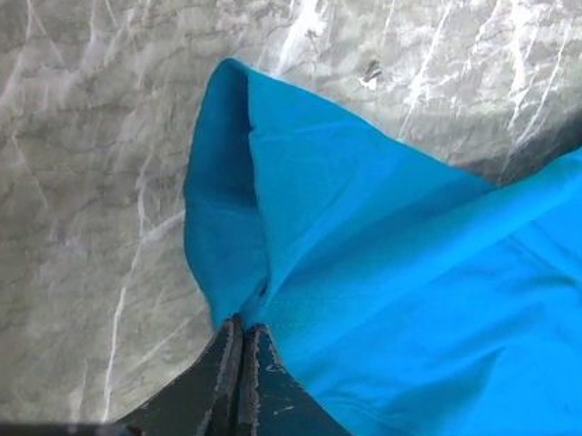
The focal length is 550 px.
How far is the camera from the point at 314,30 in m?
0.233

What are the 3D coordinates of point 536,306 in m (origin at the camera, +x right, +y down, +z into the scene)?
(0.159, 0.058, 0.358)

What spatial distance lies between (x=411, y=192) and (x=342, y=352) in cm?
9.3

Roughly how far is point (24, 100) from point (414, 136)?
173 mm

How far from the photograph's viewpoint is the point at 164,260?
8.97 inches

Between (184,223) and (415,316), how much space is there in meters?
0.153

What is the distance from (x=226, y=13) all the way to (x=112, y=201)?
83mm

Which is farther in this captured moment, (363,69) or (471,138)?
(471,138)

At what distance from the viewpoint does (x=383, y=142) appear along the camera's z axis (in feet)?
0.828

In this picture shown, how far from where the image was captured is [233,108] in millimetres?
220

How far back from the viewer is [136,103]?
8.11 inches

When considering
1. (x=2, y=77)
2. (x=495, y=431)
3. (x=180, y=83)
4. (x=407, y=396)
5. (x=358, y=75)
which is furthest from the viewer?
(x=495, y=431)

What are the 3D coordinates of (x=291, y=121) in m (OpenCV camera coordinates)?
(0.000, -0.039, 0.227)

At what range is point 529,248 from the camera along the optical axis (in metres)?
0.335

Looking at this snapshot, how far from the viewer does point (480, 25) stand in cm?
27.3

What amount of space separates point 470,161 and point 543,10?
82 millimetres

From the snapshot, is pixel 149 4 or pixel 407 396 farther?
pixel 407 396

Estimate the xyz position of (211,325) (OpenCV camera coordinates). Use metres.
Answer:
(-0.037, 0.049, 0.247)

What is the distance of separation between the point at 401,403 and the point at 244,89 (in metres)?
0.214

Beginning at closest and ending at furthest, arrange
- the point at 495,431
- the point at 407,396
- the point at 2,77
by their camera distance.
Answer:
1. the point at 2,77
2. the point at 407,396
3. the point at 495,431

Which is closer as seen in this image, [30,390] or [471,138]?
[30,390]

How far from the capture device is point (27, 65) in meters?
0.186

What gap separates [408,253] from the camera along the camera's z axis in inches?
10.51
